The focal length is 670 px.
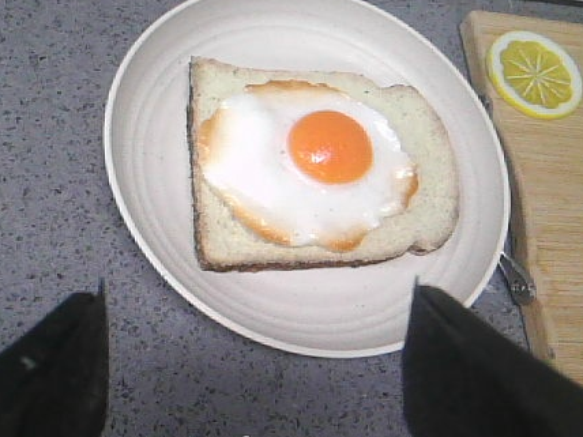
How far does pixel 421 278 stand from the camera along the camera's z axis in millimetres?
330

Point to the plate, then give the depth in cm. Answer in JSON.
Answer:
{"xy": [160, 153], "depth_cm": 31.7}

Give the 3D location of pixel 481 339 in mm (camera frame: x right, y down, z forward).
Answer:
(26, 16, 95)

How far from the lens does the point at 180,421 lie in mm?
275

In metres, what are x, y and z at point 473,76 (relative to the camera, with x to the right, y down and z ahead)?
(0.106, -0.083, 0.395)

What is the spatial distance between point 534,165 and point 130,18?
0.231 m

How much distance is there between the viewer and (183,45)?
1.100 ft

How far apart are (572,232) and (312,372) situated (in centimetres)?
15.9

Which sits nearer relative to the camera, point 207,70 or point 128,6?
point 207,70

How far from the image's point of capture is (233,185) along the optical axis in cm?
29.8

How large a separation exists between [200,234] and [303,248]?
46 millimetres

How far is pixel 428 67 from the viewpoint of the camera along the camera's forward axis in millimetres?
364

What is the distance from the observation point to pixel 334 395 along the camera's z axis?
0.978ft

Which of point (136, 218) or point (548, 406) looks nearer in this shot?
point (548, 406)

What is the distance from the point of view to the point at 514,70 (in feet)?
1.276

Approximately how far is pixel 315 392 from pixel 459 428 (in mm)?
208

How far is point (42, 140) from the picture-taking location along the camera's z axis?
305 mm

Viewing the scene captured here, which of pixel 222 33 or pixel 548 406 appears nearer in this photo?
pixel 548 406

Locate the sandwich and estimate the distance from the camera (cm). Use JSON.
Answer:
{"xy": [315, 172], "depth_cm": 31.2}
